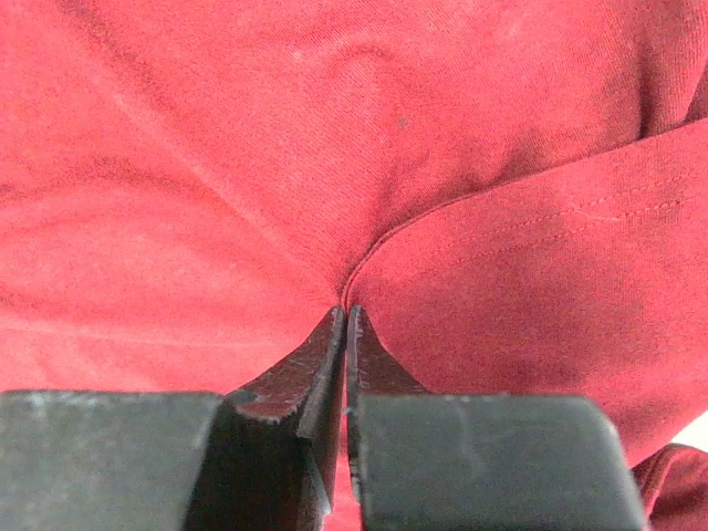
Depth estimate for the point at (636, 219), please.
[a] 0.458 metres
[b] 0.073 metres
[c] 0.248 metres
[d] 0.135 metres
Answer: d
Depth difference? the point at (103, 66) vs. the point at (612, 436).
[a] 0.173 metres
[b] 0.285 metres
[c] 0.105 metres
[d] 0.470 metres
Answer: c
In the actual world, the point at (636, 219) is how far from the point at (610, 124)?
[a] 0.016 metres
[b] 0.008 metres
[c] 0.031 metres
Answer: c
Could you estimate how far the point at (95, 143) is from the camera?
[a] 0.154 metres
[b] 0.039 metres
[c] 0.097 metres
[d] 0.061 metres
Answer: a
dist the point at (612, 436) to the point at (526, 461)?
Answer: 0.008 metres
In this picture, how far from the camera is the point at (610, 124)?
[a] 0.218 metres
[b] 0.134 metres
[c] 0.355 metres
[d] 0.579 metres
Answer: b
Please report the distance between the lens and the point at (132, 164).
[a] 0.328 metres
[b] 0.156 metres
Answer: b
